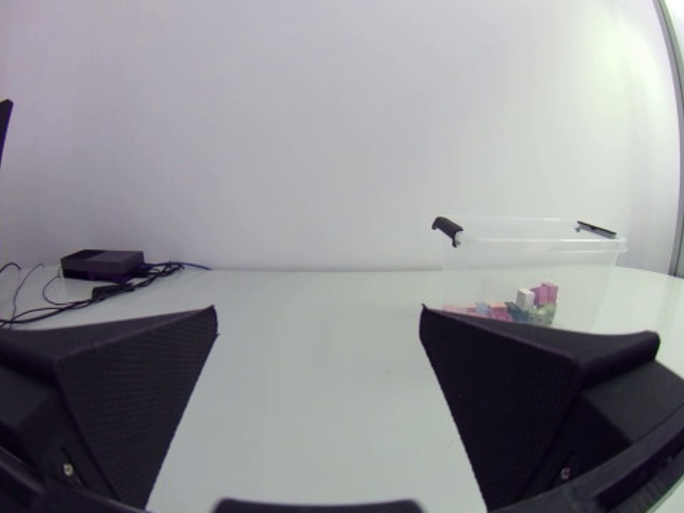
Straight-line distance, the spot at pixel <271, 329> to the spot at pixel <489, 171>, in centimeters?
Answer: 65.9 centimeters or so.
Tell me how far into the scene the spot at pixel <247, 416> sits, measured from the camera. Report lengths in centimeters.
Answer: The camera is 31.0 centimeters from the spot at pixel <247, 416>.
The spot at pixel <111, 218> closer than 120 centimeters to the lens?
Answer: Yes
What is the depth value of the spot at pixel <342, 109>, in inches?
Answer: Its depth is about 28.3 inches.
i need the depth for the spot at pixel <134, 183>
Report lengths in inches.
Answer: I'd estimate 29.5 inches.
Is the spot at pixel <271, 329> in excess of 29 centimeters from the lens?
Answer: Yes
